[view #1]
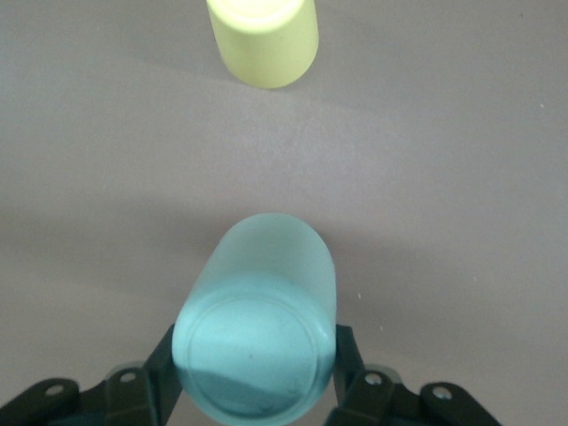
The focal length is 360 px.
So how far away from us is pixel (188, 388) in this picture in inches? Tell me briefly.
Roughly 4.9 in.

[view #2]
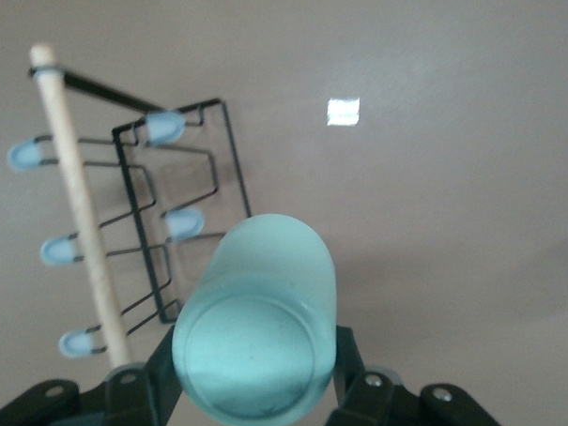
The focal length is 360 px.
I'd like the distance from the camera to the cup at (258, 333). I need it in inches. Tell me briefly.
4.6 in or so.

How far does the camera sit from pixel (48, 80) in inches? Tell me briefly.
About 8.8 in from the camera.

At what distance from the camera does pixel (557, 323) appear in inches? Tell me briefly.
Approximately 14.0 in.

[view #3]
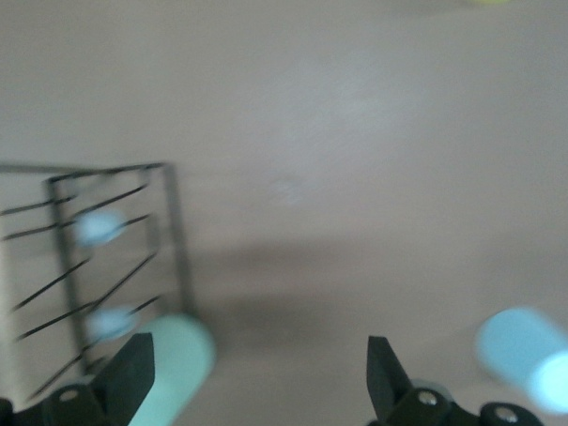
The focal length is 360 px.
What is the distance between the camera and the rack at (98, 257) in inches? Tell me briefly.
15.5 in from the camera.

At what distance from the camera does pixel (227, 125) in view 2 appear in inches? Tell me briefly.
It's 15.3 in away.

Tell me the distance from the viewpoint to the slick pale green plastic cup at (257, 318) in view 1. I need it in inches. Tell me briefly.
Approximately 4.5 in.

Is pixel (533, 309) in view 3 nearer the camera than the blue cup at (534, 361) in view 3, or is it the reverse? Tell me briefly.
Looks like the blue cup at (534, 361) in view 3.

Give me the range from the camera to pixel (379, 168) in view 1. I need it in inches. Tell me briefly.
It's roughly 10.8 in from the lens.

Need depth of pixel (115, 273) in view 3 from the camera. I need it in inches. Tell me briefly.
The camera is 15.6 in from pixel (115, 273) in view 3.

